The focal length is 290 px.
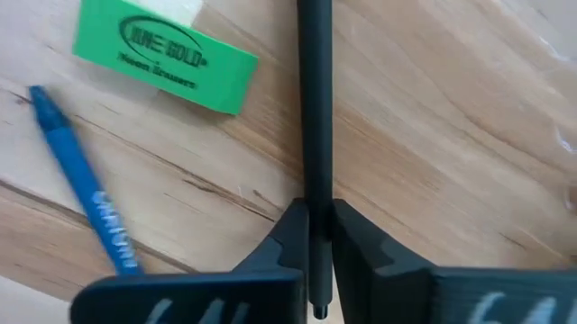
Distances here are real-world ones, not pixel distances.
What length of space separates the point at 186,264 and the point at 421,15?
0.126 meters

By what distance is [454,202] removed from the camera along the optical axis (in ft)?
0.393

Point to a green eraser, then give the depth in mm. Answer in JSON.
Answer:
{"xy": [165, 55], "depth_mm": 84}

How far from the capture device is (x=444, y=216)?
0.122 m

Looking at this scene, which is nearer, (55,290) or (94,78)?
(94,78)

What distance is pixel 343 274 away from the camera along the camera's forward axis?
3.46 inches

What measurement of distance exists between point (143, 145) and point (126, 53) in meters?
0.031

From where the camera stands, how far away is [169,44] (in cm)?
8.3

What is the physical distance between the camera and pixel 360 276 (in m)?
0.073

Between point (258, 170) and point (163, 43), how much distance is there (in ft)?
0.166

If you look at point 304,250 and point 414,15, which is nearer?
point 304,250

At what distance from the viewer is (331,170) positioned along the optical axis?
9.9cm

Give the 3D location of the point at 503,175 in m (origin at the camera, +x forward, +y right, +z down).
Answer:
(0.117, 0.085, 0.005)

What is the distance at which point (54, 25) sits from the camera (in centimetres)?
8.6

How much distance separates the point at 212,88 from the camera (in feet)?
0.293

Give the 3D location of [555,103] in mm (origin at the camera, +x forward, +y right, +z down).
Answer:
(108, 98, -22)

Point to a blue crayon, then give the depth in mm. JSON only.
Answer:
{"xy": [87, 183], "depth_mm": 100}

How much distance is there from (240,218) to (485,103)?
10.1cm

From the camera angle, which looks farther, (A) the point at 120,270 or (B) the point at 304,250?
(A) the point at 120,270
